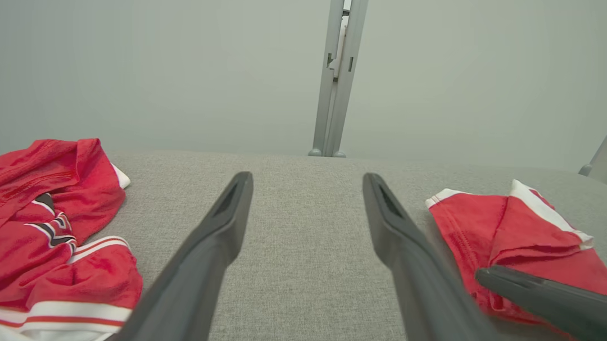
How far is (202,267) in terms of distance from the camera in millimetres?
68

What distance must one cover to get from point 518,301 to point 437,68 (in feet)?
2.170

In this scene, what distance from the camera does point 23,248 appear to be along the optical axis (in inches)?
7.73

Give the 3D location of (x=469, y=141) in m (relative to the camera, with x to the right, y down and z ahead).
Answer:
(0.500, -0.089, 0.831)

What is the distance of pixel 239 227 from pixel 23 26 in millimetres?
831

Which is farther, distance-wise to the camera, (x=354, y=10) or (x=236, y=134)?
(x=236, y=134)

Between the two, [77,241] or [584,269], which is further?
[77,241]

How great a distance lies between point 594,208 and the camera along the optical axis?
419 mm

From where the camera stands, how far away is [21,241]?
7.78 inches

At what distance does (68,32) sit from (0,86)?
233mm

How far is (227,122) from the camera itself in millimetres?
730

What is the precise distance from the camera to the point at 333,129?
770 millimetres

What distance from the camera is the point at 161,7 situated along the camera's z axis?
0.582m

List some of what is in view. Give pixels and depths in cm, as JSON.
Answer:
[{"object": "folded garment", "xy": [524, 244], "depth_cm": 22.2}]

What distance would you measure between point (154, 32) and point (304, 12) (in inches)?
13.51

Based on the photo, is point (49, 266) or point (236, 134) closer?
point (49, 266)

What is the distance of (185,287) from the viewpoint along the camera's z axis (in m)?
0.063

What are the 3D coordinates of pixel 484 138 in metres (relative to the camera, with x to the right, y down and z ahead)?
(0.550, -0.098, 0.833)
